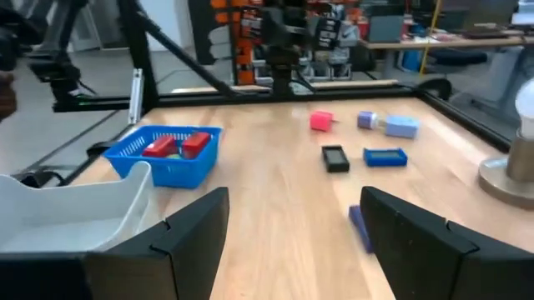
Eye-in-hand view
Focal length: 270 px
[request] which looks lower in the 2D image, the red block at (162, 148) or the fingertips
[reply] The fingertips are lower in the 2D image.
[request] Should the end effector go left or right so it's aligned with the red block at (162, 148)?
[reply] Aligning the TCP with the red block at (162, 148) requires a shift to the left.
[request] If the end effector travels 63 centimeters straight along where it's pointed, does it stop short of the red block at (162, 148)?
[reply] no
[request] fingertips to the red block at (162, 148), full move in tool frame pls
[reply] Using the gripper's own axes, the move from the fingertips to the red block at (162, 148) is 17.8 centimeters left, 9.0 centimeters down and 29.9 centimeters forward.
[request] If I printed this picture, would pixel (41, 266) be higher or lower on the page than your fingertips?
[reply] In the picture, pixel (41, 266) appears lower than the fingertips.
